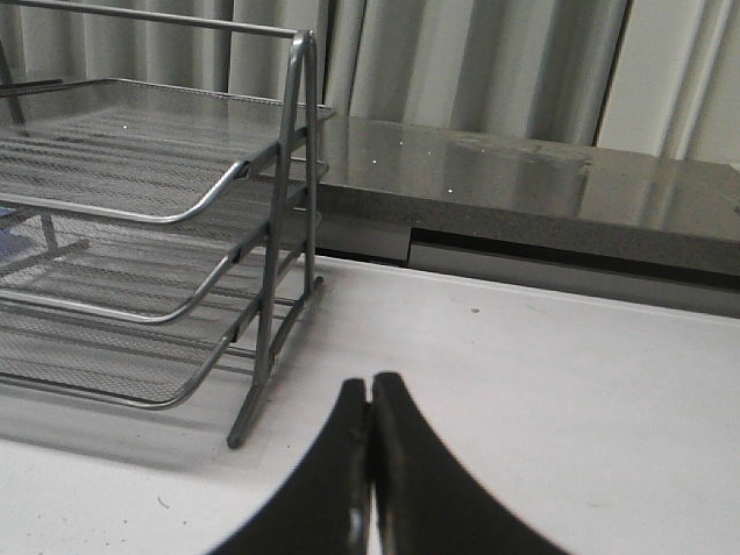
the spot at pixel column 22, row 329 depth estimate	48.7 cm
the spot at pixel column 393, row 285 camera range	66.2 cm
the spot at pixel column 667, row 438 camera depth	46.1 cm
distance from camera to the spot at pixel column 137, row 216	32.3 cm
